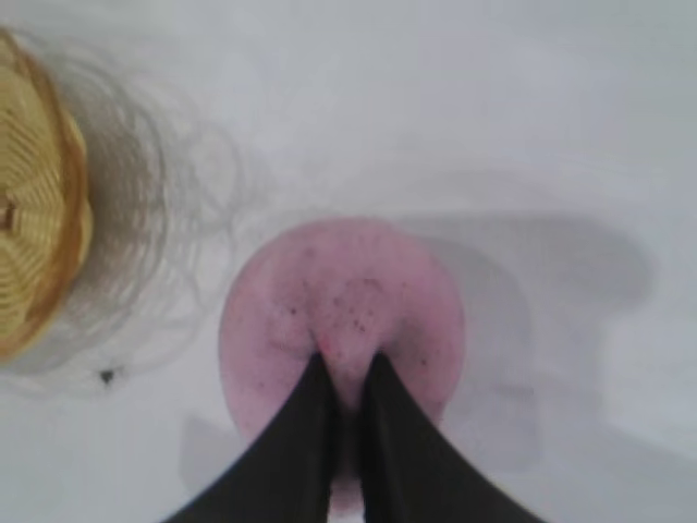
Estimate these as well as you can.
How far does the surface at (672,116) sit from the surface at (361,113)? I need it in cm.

about 8.2 cm

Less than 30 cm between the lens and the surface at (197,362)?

yep

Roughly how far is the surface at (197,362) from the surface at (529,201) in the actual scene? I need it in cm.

about 10.8 cm

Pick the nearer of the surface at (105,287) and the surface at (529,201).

the surface at (529,201)

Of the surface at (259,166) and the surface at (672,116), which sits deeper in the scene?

the surface at (259,166)

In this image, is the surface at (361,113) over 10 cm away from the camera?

yep

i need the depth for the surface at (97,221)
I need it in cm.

about 18.5 cm

